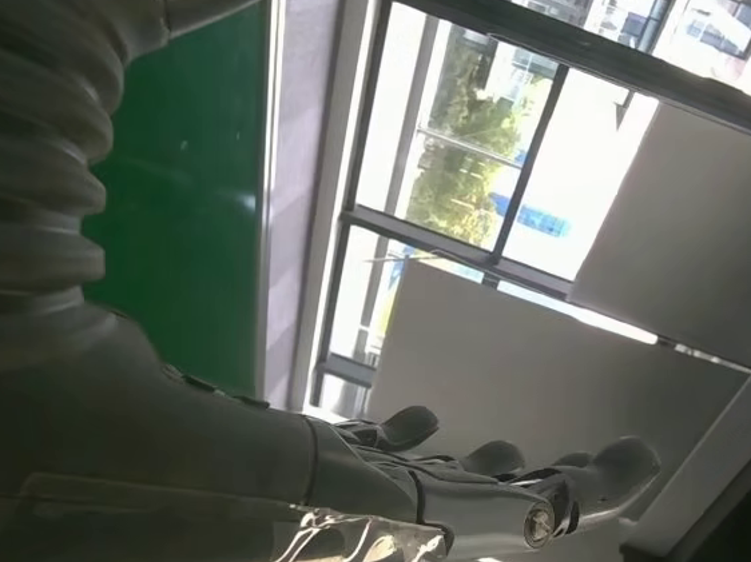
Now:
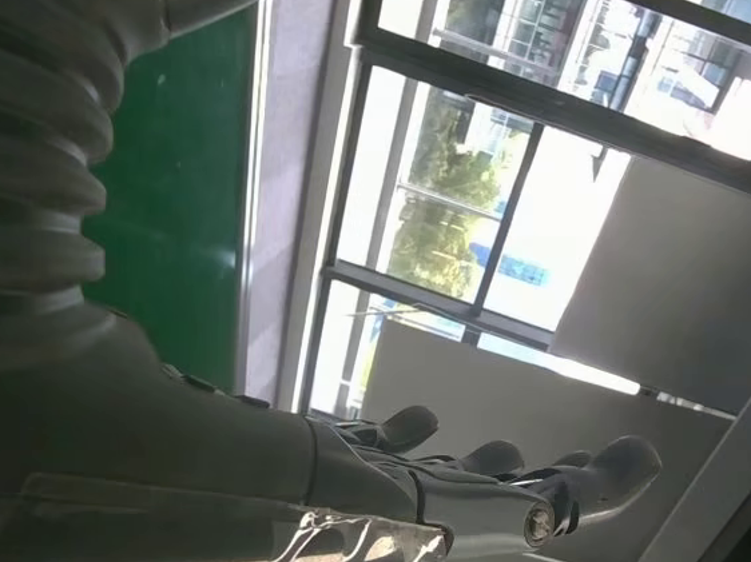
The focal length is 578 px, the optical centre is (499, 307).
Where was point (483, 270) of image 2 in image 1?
[501, 219]
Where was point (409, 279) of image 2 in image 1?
[428, 226]
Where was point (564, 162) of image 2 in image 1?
[588, 108]
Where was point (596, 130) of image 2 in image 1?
[623, 73]
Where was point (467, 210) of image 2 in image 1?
[487, 157]
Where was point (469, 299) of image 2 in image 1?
[488, 247]
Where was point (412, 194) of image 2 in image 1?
[431, 140]
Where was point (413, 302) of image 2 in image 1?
[432, 248]
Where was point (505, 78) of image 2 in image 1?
[530, 16]
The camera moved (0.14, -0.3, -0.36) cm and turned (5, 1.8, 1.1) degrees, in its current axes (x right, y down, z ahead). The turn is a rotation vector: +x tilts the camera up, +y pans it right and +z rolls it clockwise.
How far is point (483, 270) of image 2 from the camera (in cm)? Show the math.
Same point in image 1: (501, 219)
Lens distortion: small
Without the rotation = (501, 219) rotated by (-5, -1.8, -1.1) degrees = (482, 270)
Disparity in x = 482 - 483 = -1 px, too small to triangulate
Depth ≈ 313.8 cm
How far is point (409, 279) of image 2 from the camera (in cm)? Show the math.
Same point in image 1: (428, 226)
Lens distortion: small
Without the rotation = (428, 226) rotated by (-5, -1.8, -1.1) degrees = (409, 278)
Disparity in y = 278 - 279 = -1 px, too small to triangulate
Depth ≈ 325.2 cm
